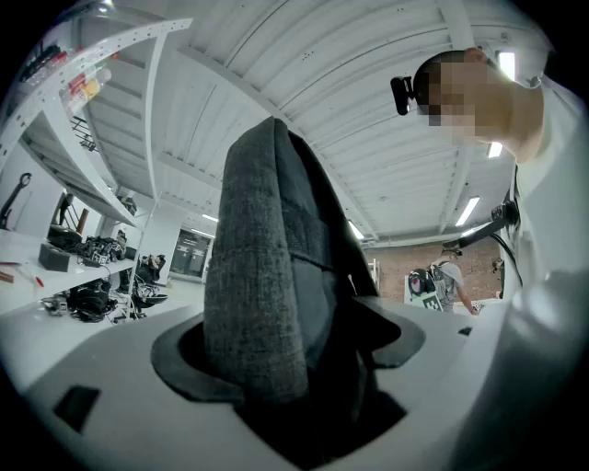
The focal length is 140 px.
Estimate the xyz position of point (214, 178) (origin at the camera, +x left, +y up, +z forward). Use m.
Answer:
(1.556, 1.109, 2.380)

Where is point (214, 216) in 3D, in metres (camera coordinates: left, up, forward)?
(2.413, 0.550, 3.843)

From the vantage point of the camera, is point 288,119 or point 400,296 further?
point 400,296

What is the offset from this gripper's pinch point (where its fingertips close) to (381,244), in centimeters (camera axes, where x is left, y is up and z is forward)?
(-271.4, -24.5, 383.7)

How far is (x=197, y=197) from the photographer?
297.5 centimetres

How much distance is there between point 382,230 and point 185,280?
7.01m

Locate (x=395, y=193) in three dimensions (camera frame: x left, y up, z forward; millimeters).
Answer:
(-1781, 732, 2098)

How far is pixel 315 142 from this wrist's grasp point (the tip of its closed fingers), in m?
1.86

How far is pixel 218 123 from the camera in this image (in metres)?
1.32

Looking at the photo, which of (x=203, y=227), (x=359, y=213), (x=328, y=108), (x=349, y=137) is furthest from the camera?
(x=203, y=227)

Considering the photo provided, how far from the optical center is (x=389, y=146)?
1.32 m

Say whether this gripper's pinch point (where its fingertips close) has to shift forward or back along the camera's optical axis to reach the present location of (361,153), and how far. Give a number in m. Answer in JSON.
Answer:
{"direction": "forward", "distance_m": 1.424}

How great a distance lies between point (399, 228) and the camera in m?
3.30

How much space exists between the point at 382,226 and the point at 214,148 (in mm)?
4076

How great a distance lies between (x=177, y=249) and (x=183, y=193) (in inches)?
101.26

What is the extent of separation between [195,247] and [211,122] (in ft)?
15.67

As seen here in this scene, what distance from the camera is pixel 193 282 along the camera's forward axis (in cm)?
459.1

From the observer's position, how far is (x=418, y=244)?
3345 millimetres

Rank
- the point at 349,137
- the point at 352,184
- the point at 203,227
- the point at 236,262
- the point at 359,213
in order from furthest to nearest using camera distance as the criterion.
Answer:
the point at 203,227 > the point at 359,213 > the point at 352,184 > the point at 349,137 > the point at 236,262

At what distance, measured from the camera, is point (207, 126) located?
1334mm

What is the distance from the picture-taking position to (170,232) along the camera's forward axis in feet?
11.65

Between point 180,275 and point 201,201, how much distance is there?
320.6 centimetres

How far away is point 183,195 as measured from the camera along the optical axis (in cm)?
293.7

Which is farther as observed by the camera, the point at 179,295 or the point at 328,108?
the point at 179,295

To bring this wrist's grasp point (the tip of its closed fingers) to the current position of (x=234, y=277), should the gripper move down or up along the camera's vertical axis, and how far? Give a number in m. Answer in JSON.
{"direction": "up", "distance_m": 0.034}

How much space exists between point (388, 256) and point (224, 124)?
516.4 cm

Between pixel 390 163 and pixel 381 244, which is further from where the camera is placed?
pixel 381 244
